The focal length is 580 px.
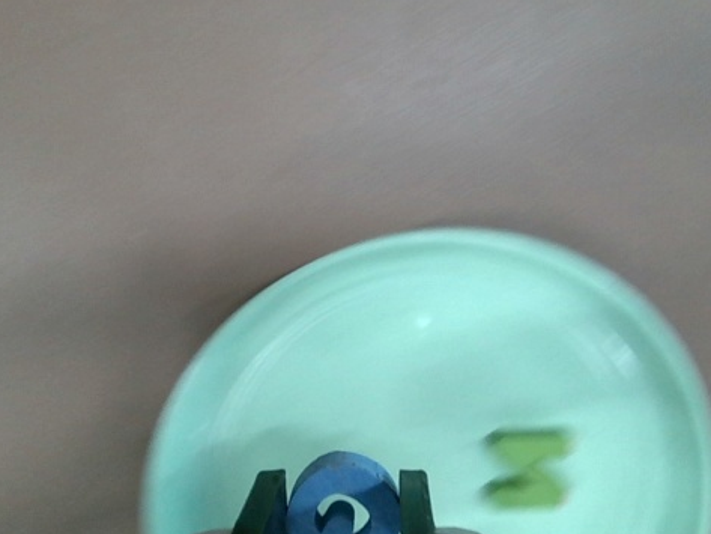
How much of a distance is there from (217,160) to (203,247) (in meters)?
0.031

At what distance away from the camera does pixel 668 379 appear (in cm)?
19.6

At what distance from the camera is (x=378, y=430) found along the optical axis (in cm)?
21.5

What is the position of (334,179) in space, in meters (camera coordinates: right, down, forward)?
(-0.007, -0.030, 0.206)

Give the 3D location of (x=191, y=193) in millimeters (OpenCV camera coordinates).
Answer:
(-57, -25, 205)

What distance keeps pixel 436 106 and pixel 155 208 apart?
0.104m

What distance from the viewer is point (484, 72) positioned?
20.2 centimetres

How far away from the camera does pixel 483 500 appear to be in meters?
0.219

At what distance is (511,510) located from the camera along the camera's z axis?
0.220 meters

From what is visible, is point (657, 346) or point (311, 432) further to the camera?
point (311, 432)

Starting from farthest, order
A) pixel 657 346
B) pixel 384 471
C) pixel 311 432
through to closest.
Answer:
pixel 311 432, pixel 657 346, pixel 384 471

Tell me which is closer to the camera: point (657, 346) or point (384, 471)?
point (384, 471)

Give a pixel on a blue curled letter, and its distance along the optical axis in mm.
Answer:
(347, 488), 146 mm

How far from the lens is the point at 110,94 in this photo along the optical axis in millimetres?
200

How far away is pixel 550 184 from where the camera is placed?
0.208 metres

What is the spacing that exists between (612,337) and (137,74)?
0.613ft

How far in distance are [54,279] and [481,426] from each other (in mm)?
163

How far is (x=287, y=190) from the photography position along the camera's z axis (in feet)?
0.675
